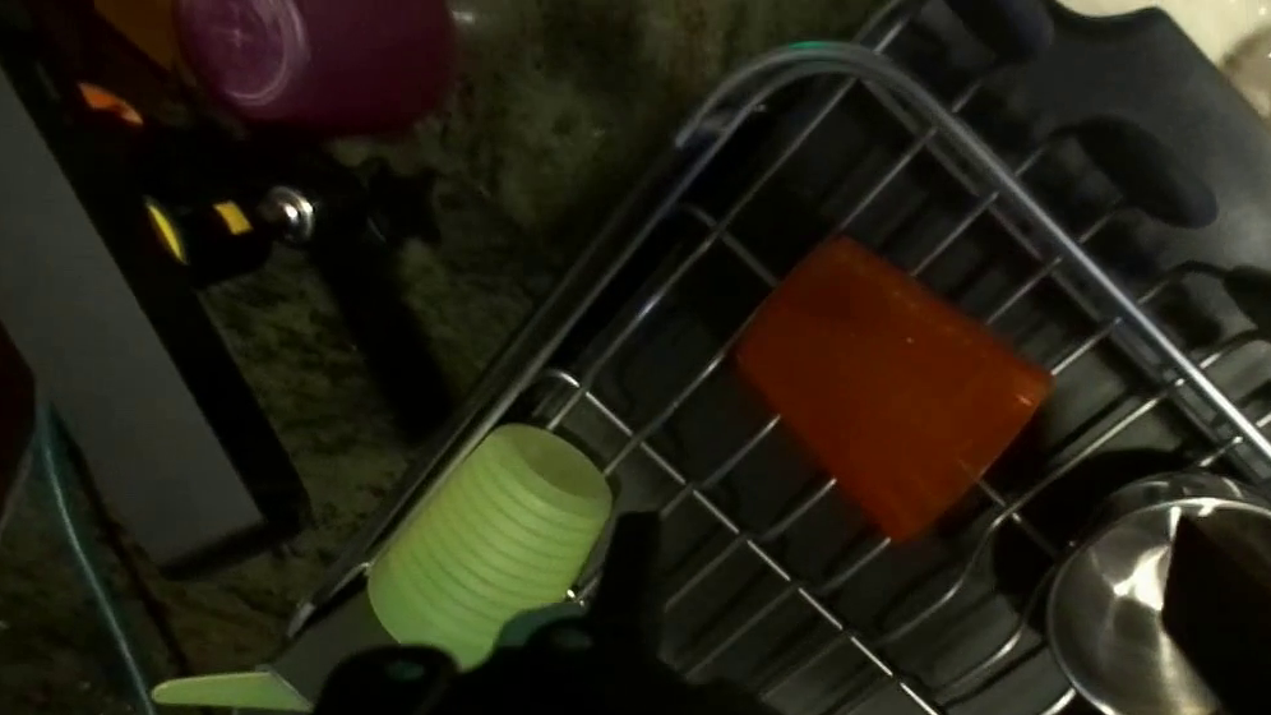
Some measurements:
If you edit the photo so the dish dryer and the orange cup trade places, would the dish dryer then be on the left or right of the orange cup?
Right.
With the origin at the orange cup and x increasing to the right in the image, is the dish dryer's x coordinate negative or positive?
Negative.
